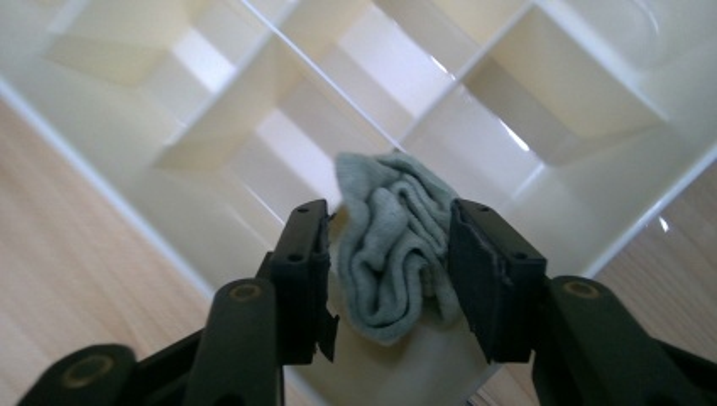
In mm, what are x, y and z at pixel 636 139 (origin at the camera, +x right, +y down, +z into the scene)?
(94, -22, 122)

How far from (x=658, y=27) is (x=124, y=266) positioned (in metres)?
0.269

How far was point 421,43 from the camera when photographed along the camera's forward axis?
0.166 meters

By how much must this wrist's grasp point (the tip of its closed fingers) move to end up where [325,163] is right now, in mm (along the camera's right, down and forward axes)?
(-24, -27, 59)

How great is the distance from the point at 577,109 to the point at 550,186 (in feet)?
0.108

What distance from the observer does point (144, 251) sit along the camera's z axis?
182mm

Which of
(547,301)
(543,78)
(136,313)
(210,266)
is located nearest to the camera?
(547,301)

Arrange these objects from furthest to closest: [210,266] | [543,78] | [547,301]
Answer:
[543,78] > [210,266] > [547,301]

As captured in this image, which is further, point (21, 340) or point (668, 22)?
point (21, 340)

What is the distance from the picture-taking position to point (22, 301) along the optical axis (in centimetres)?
18.8

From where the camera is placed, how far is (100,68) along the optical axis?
15.4cm

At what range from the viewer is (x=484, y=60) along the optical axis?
0.163 m

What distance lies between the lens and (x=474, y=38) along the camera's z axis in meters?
0.163

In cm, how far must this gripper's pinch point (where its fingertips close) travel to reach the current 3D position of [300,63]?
8.2

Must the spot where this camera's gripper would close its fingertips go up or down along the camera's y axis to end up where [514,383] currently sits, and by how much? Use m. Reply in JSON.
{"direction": "down", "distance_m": 0.075}

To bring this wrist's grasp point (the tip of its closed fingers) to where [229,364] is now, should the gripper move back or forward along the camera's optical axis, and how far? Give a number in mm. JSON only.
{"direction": "back", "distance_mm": 60}

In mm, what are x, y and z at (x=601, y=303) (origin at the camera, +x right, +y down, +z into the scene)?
(43, 17, 64)

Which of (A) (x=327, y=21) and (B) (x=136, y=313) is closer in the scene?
(A) (x=327, y=21)

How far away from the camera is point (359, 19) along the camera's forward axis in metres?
0.167

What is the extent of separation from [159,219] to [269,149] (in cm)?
7.3

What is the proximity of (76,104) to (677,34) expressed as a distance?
0.775ft

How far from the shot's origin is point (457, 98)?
0.542 feet

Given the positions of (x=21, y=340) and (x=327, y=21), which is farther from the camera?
(x=21, y=340)

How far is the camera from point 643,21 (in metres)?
0.157

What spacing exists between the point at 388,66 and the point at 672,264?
0.155 m

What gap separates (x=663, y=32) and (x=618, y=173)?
3.42 inches

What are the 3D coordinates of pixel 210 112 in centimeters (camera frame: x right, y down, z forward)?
(-5.5, -3.5, 13.8)
